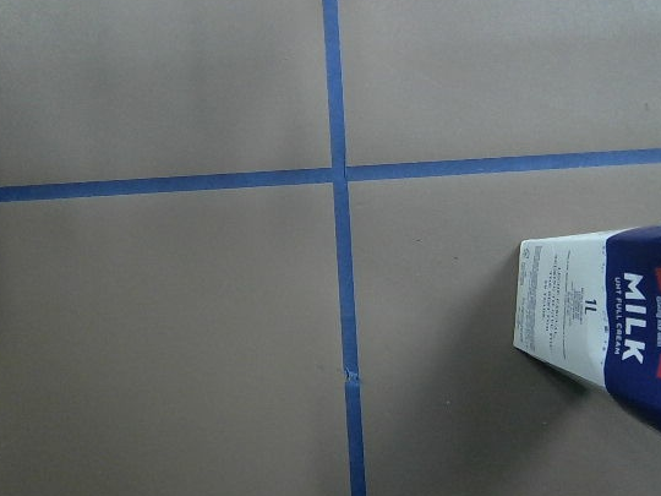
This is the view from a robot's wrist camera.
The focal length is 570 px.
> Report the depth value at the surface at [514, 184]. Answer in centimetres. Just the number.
37.7
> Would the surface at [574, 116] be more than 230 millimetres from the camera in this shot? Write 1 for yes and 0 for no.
1
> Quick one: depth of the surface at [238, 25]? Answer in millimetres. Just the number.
372
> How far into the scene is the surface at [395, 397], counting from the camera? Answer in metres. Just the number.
0.377
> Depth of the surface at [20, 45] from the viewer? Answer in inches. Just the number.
14.5
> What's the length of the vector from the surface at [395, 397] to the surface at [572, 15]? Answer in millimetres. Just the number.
277
